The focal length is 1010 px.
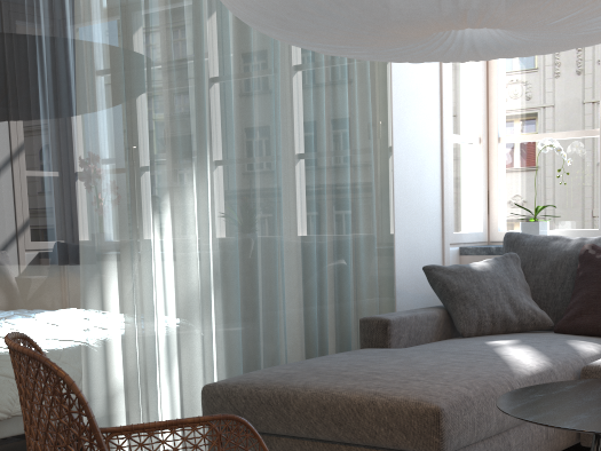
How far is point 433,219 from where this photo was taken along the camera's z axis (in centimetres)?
511

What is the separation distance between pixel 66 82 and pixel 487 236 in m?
2.88

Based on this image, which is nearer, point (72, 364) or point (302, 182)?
point (72, 364)

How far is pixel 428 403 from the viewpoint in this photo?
2942mm

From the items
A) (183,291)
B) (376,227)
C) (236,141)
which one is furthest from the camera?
(376,227)

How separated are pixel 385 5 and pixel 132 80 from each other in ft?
4.00

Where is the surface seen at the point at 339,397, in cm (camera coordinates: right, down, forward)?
(12, 54, 313)

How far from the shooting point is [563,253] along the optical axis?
181 inches

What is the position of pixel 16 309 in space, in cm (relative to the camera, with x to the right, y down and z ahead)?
(-87, 26, 313)

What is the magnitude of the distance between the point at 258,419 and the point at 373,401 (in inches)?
18.0

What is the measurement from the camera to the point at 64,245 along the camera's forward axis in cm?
329

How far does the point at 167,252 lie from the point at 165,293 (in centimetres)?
15

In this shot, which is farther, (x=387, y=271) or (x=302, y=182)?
(x=387, y=271)

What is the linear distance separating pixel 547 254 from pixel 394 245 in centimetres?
72

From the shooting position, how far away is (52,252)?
3.25 meters

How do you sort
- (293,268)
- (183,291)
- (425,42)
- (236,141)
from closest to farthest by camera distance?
(425,42), (183,291), (236,141), (293,268)

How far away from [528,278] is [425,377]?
1.56m

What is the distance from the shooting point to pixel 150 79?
3.62m

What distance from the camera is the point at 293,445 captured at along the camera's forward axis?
3.24 m

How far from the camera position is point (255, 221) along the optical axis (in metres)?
4.04

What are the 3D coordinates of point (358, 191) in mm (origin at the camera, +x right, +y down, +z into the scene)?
(263, -148, 4599)

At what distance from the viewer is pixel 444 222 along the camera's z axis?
5178 millimetres

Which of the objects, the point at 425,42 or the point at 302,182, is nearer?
the point at 425,42
